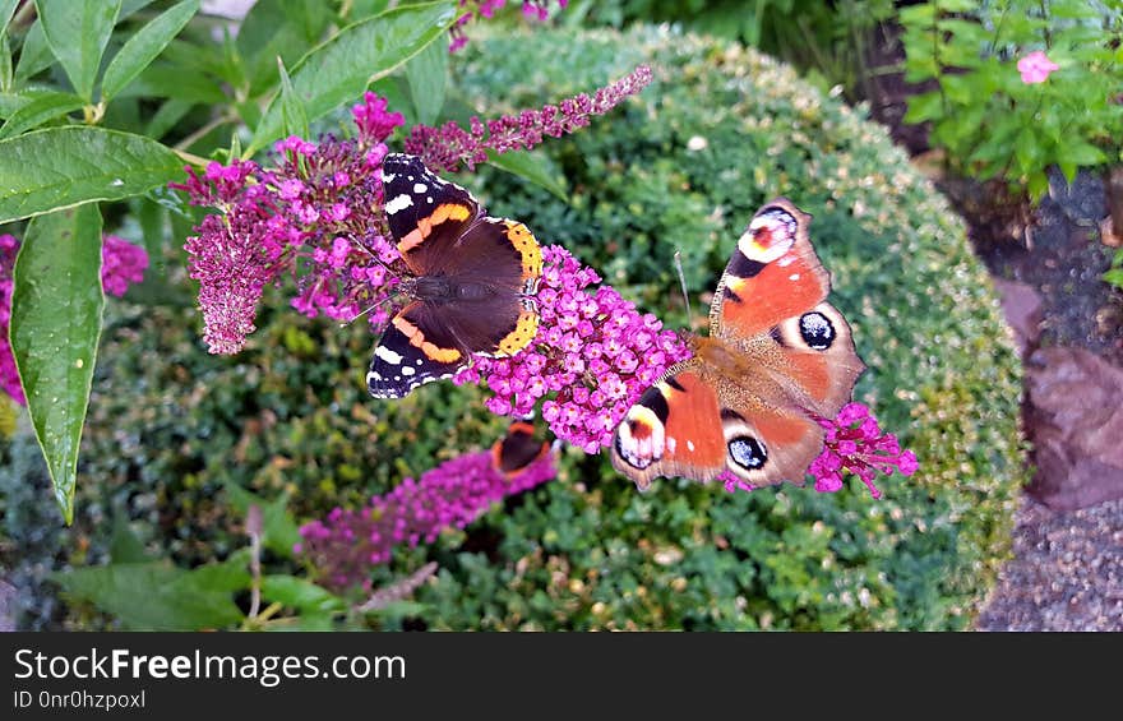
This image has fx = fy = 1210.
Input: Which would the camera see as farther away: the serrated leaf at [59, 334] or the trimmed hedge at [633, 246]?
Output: The farther one is the trimmed hedge.
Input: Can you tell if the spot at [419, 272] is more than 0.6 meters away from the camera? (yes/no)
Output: no
